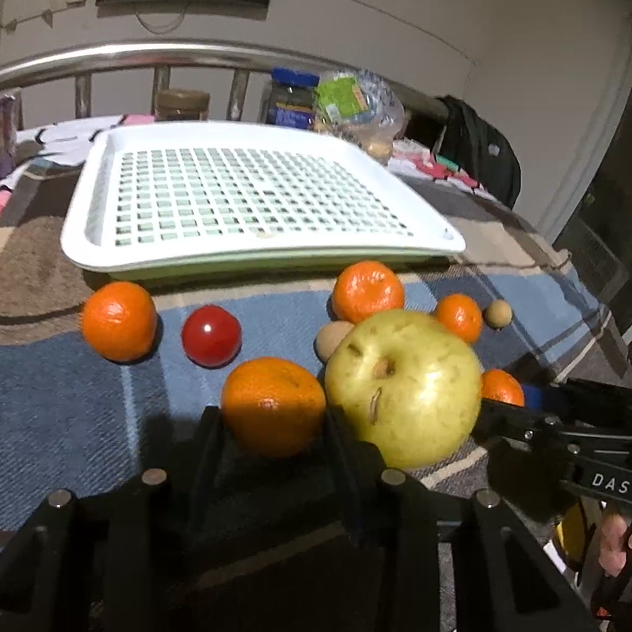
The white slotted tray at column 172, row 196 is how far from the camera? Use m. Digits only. 0.241
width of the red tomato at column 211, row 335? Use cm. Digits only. 2.8
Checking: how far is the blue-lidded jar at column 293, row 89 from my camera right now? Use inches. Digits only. 12.8
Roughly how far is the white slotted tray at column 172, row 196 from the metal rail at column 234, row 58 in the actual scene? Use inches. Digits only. 16.1
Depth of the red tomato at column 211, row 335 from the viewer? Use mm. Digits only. 147
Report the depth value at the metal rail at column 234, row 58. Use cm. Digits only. 41.8
